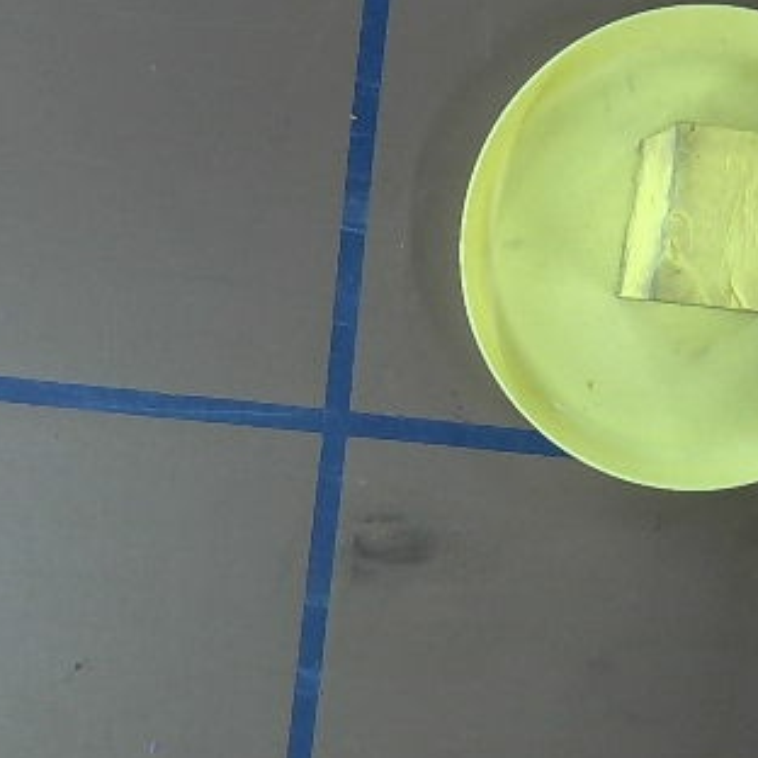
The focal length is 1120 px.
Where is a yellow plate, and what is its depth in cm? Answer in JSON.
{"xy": [679, 397], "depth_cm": 44.9}
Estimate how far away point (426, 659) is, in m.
0.457
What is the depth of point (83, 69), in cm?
43.1
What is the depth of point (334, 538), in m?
0.451
